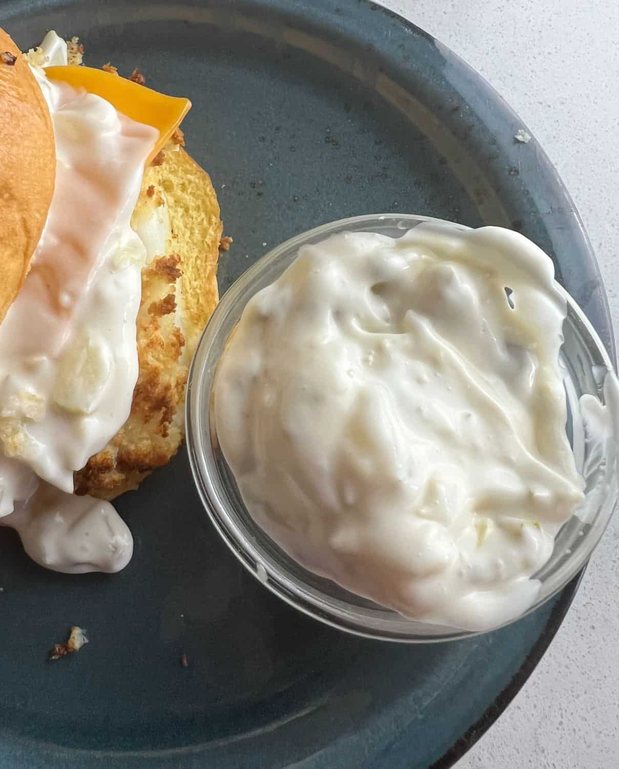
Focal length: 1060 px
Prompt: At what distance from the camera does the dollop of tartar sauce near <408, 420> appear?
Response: Its depth is about 21.7 cm.

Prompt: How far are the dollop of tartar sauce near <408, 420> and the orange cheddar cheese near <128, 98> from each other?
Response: About 10.5 cm apart.

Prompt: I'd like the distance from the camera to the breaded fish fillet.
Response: The camera is 25.2 cm from the breaded fish fillet.

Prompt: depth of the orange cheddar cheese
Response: The orange cheddar cheese sits about 25.3 cm away.

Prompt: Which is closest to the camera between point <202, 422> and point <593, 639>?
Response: Point <202, 422>, by the look of it.

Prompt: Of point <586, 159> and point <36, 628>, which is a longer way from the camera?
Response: Point <586, 159> is further away.

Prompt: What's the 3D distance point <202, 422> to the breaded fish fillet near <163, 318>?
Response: Around 2.8 cm.

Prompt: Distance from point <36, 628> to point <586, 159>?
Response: Roughly 19.8 cm in a straight line.

